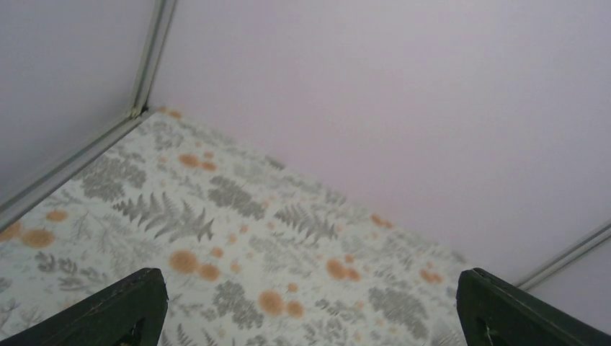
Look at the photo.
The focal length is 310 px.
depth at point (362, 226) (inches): 30.4
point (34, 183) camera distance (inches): 17.3
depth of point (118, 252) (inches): 16.4
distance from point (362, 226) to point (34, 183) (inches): 25.0
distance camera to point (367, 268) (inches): 26.0
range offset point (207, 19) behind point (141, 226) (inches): 6.2
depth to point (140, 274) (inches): 3.4
